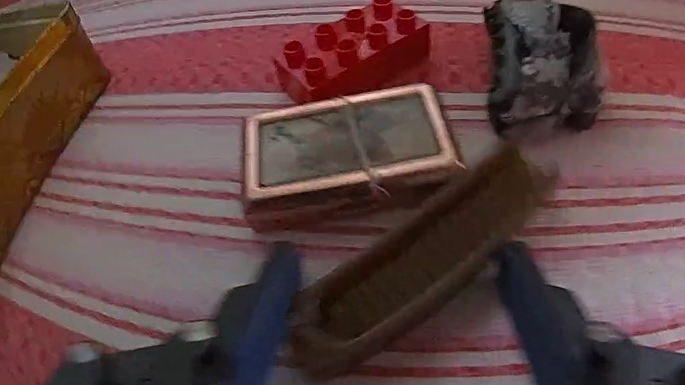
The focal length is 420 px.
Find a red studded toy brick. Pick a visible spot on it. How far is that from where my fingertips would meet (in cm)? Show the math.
Where the fingertips would meet: pixel (401, 257), depth ≈ 12.9 cm
Red studded toy brick: pixel (364, 50), depth ≈ 16.8 cm
Forward = object depth - fingertip depth = 16.8 - 12.9 = 3.9 cm
Right of the fingertips ≈ -1.5 cm
Down from the fingertips ≈ -7.5 cm
Straight-line distance = √(forward² + right² + down²) = √(3.9² + (-1.5)² + (-7.5)²) = 8.6 cm
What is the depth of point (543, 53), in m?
0.142
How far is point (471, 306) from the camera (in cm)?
11.7
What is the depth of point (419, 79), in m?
0.180
